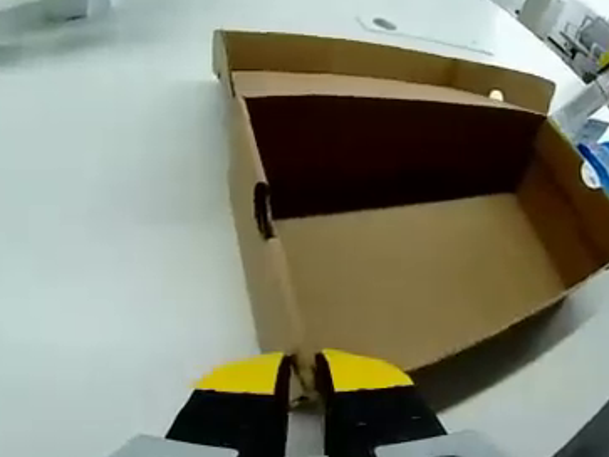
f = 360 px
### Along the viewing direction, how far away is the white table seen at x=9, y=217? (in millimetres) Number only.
203

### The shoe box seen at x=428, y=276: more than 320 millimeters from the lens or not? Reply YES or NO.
NO

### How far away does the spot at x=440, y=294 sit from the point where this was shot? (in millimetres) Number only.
241

